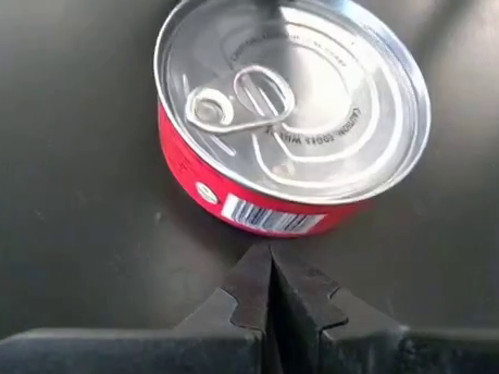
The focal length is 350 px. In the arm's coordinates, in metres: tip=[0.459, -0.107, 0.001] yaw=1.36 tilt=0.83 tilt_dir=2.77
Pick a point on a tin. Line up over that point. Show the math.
Tin: pixel (294, 109)
Spot straight below the gripper: (268, 264)
Gap right in the picture ≈ 0.002 m
Gap up in the picture ≈ 0.038 m
Picture right, in the arm's axes = (cos(yaw), sin(yaw)) = (cos(1.36), sin(1.36)) = (0.209, 0.978)
Picture up, in the arm's axes = (-sin(yaw), cos(yaw)) = (-0.978, 0.209)
Move = gap right · picture right + gap up · picture up = 0.002 · (0.209, 0.978) + 0.038 · (-0.978, 0.209) = (-0.037, 0.010) m
New position = tip + move = (0.459, -0.107) + (-0.037, 0.010) = (0.422, -0.097) m
Distance to move = √((-0.037)² + 0.010²) = 0.038 m
Already lined up (within 0.02 m)? 0.038 ≥ 0.02, so no
